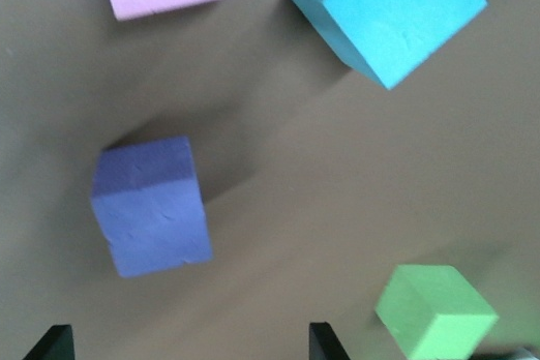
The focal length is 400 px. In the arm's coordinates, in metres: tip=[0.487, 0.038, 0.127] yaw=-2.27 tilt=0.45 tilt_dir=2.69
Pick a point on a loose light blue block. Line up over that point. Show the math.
Loose light blue block: pixel (387, 3)
Going straight down, the gripper lands at: (181, 217)
Error right in the picture ≈ 0.099 m
Error up in the picture ≈ 0.111 m
Picture right, in the arm's axes = (cos(yaw), sin(yaw)) = (cos(-2.27), sin(-2.27)) = (-0.644, -0.765)
Picture up, in the arm's axes = (-sin(yaw), cos(yaw)) = (0.765, -0.644)
Move = error right × picture right + error up × picture up = 0.099 × (-0.644, -0.765) + 0.111 × (0.765, -0.644) = (0.021, -0.147) m
Goal = tip + move = (0.487, 0.038) + (0.021, -0.147) = (0.508, -0.109) m
Distance to move = √(0.021² + (-0.147)²) = 0.148 m
Lined up before the move (within 0.02 m)? 0.148 ≥ 0.02, so no
